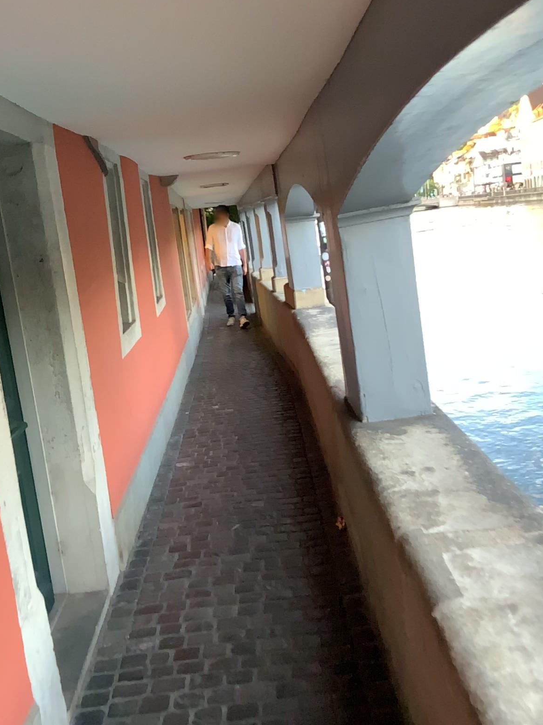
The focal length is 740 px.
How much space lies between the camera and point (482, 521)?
6.60 ft

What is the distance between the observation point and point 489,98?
155 centimetres

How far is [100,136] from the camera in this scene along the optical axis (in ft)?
11.8

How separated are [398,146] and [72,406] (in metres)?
1.73

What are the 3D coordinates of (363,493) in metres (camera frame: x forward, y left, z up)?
(2.41, -0.30, -0.42)

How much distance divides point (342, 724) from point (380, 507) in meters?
0.64

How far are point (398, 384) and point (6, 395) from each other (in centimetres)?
153

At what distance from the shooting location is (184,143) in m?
4.15

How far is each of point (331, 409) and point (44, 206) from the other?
5.40ft

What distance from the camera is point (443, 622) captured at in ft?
5.19

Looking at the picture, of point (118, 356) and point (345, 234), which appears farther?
point (118, 356)

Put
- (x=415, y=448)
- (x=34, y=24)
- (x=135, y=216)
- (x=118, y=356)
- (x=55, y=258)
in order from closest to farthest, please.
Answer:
(x=34, y=24)
(x=415, y=448)
(x=55, y=258)
(x=118, y=356)
(x=135, y=216)

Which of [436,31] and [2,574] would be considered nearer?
[436,31]

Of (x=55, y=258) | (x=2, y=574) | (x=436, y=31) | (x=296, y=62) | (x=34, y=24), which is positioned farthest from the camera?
(x=55, y=258)

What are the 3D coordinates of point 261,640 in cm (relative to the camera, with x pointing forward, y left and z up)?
(273, 4, -101)

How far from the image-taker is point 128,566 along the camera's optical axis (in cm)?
347

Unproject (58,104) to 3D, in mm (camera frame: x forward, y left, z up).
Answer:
(2615, 758, 916)

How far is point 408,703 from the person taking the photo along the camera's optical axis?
216 cm

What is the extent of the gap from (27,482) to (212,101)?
5.13ft

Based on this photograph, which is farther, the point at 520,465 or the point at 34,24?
the point at 520,465

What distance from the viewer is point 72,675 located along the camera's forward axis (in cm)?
260

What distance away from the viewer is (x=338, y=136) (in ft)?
8.10

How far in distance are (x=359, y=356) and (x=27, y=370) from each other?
1.34 m
